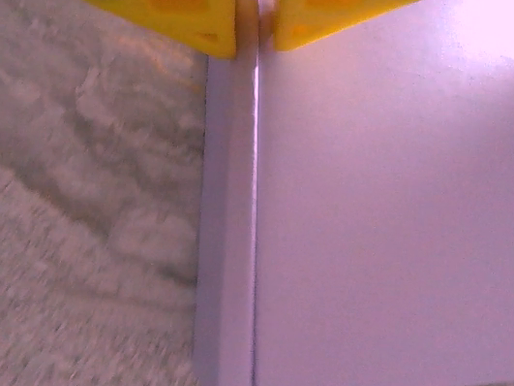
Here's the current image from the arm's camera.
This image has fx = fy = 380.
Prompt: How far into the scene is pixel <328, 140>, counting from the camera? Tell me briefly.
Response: Roughly 11.3 centimetres from the viewpoint.

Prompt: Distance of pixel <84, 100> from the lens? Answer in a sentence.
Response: The depth is 11.4 centimetres.

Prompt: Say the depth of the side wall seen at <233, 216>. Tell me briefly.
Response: Around 10.3 centimetres.

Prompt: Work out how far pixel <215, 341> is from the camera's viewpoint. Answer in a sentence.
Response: I'd estimate 10.2 centimetres.

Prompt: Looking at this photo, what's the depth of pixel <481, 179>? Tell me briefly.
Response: Looks like 13.3 centimetres.

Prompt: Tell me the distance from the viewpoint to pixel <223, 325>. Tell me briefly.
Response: Depth: 10.0 centimetres.

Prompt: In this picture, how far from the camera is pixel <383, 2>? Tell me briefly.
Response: Looks like 6.6 centimetres.

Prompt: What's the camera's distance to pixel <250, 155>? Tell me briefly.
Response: Looks like 10.3 centimetres.

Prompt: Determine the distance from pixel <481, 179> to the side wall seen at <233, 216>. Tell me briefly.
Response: Approximately 9.2 centimetres.

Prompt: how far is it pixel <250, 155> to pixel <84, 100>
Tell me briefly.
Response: approx 5.5 centimetres

